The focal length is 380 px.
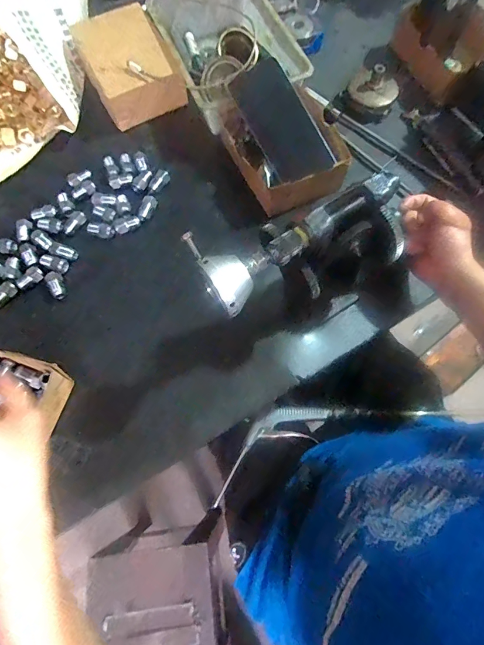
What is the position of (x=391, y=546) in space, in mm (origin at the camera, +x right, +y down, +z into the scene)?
(92, 137, 232)

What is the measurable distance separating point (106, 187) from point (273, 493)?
20.01 inches

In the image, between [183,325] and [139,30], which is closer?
[183,325]

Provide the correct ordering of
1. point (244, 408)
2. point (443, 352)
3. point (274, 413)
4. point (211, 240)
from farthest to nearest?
1. point (443, 352)
2. point (274, 413)
3. point (211, 240)
4. point (244, 408)

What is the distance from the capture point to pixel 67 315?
0.472m

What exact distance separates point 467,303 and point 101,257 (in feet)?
1.460

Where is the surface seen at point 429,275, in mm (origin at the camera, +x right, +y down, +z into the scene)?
(217, -55, 438)

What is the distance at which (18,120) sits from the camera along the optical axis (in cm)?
56.6

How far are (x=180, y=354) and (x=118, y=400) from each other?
0.090 meters

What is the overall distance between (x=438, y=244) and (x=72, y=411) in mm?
453

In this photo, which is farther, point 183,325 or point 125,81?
point 125,81

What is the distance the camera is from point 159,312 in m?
0.479

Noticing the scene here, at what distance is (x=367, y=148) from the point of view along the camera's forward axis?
1.866 ft

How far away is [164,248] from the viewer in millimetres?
496

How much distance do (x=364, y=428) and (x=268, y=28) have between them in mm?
630

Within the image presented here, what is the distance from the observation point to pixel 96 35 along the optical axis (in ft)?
1.849

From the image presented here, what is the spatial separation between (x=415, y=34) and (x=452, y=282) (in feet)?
1.413

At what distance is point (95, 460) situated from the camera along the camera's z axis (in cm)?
41.8

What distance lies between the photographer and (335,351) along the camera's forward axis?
464 mm

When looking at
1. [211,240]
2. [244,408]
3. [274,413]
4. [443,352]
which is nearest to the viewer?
[244,408]

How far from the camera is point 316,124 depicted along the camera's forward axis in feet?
1.627

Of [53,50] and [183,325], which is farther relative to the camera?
[53,50]

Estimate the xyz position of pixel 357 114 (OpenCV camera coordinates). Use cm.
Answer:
(17.8, -32.1, 58.4)
